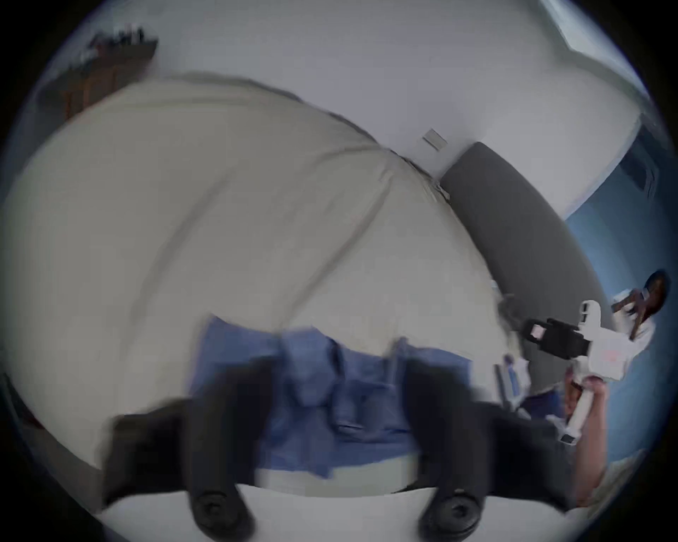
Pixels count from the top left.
Question: Please report the distance between the lens and the surface at (363, 389). No need to be exact.
Answer: approx. 24 cm

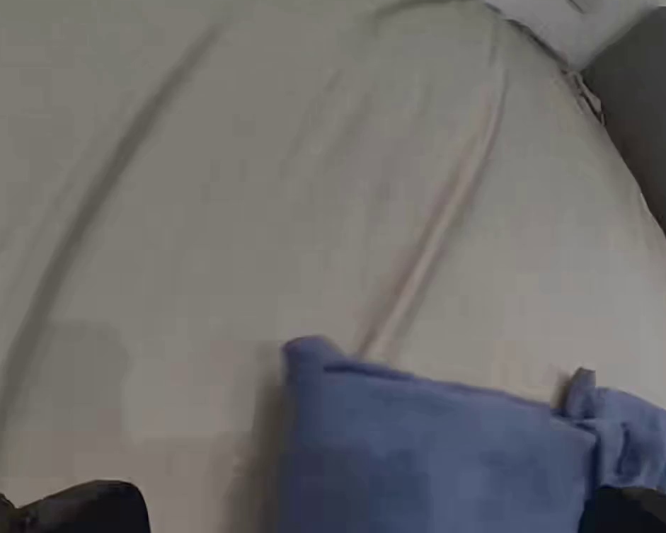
Question: Please report the distance between the lens and the surface at (638, 341). No need to be exact.
Answer: approx. 40 cm

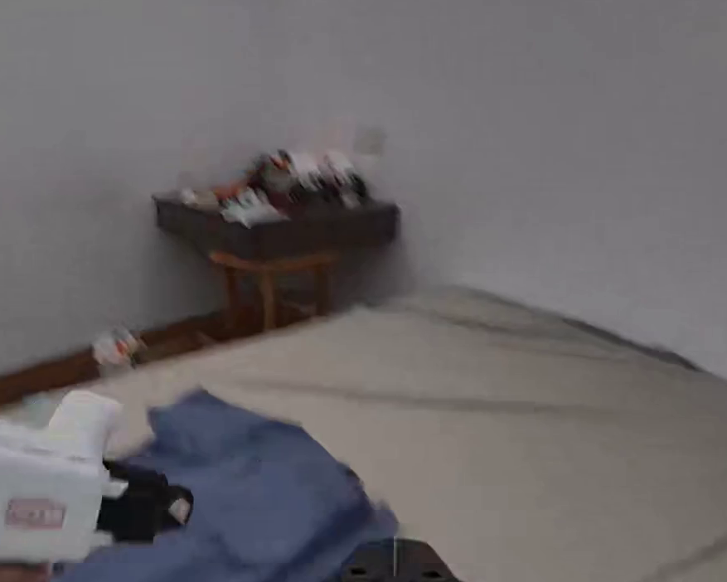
Question: Please report the distance between the lens and the surface at (585, 29). No need to be exact.
Answer: approx. 110 cm

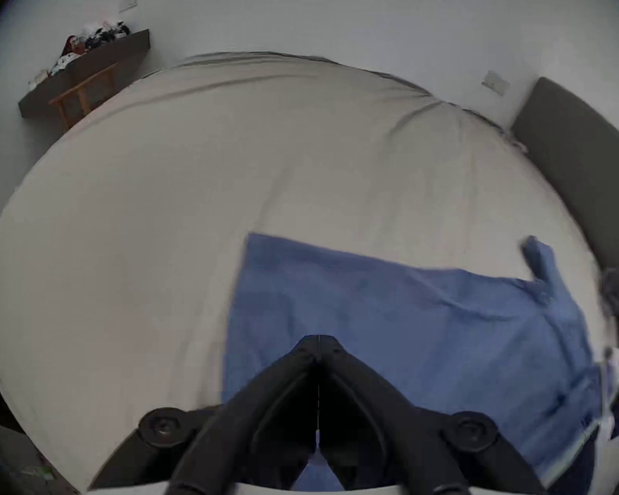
Question: Please report the distance between the lens and the surface at (291, 51). No need to be exact.
Answer: approx. 82 cm

